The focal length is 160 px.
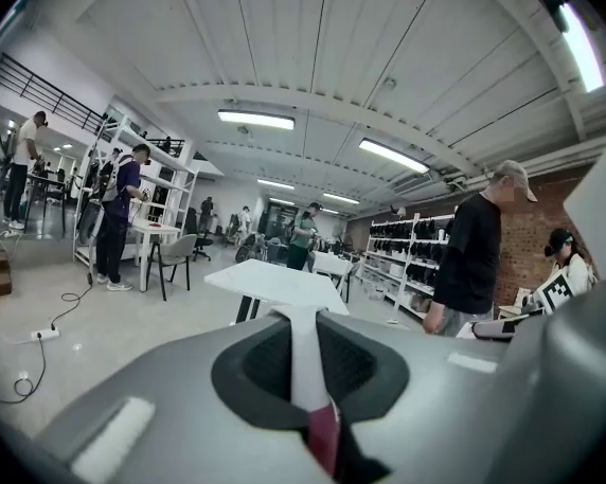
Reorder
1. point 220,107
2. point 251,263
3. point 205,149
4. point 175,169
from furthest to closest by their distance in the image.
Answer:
point 205,149, point 175,169, point 220,107, point 251,263

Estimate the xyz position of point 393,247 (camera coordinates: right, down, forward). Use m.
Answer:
(2.192, 0.144, 3.562)

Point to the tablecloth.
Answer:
[312, 383]

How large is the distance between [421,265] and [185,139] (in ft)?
18.668

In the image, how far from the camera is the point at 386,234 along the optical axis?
13.166ft

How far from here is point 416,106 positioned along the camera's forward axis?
4.445ft

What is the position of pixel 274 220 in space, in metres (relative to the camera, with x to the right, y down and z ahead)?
(-0.965, -0.725, 5.372)

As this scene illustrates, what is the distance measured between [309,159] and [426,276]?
3.565 m

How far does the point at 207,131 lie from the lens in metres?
2.932

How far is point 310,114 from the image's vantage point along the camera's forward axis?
2.096 m

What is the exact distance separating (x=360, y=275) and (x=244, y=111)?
5039mm

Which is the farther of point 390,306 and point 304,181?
point 304,181

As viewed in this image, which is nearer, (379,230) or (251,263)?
(251,263)

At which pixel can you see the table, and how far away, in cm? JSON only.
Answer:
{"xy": [271, 283], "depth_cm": 88.4}

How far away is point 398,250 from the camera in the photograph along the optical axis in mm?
3345

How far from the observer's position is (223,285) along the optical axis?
2.232ft

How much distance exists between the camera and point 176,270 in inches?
90.94

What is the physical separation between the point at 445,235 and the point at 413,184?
1411 mm

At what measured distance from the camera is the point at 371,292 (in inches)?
135.62
